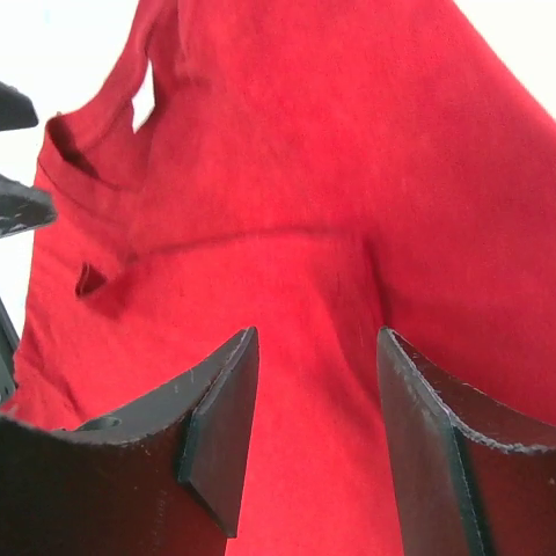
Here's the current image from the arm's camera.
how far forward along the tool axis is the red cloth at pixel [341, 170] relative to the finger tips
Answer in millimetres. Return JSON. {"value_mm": 63}
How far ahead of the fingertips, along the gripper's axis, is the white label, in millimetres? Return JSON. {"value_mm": 134}
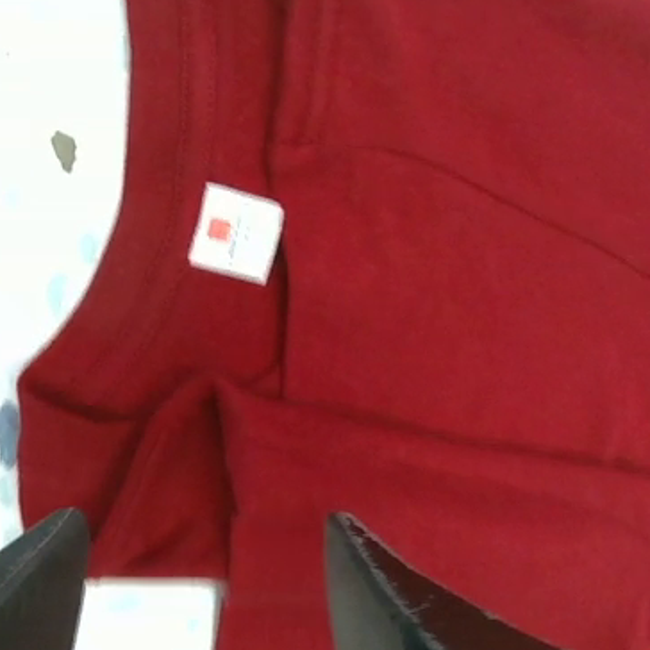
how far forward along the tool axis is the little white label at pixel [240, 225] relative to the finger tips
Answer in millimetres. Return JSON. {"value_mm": 114}
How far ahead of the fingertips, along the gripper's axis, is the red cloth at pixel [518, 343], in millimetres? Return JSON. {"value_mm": 108}
